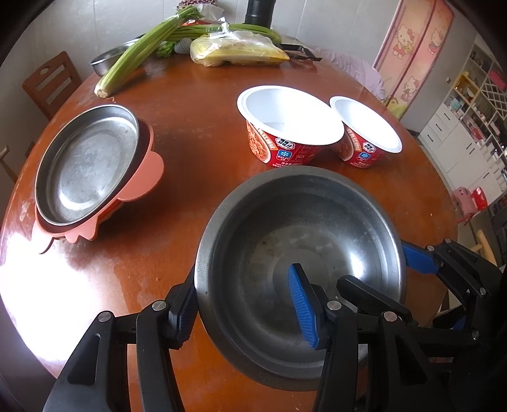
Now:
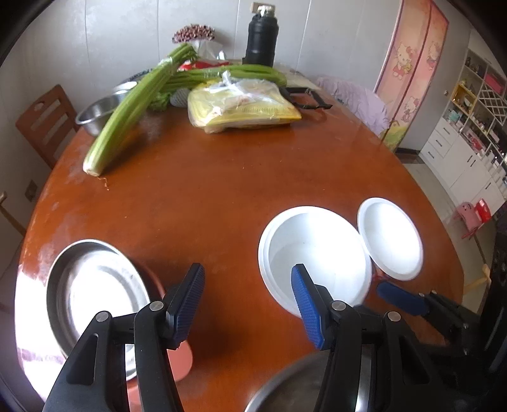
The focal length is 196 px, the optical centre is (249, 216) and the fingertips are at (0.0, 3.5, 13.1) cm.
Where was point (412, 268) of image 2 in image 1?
[392, 147]
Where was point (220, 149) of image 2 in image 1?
[216, 77]
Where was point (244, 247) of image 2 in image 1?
[229, 126]
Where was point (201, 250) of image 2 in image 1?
[191, 125]
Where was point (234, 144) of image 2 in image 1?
[228, 74]
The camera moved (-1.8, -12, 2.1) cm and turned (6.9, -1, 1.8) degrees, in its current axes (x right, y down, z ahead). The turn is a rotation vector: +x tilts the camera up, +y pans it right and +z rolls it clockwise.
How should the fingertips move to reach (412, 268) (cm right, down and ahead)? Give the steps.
Same point in image 1: (392, 147)
Lens distortion: too large to triangulate
Estimated depth ≈ 15.8 cm
Right of the camera ≈ 18.4 cm
Down from the camera ≈ 5.9 cm
From the fingertips = (right, down, depth) - fingertips = (18.4, 5.9, 15.8) - (0.0, 3.5, 13.1) = (18.4, 2.4, 2.7) cm
Is that point where the fingertips would close? no
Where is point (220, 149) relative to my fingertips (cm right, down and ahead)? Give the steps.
Same point in image 1: (216, 77)
Lens distortion: too large to triangulate
Estimated depth ≈ 31.3 cm
Right of the camera ≈ -4.9 cm
Down from the camera ≈ -11.4 cm
From the fingertips = (right, down, depth) - fingertips = (-4.9, -11.4, 31.3) - (0.0, 3.5, 13.1) = (-4.9, -14.9, 18.2) cm
Is that point where the fingertips would close? no
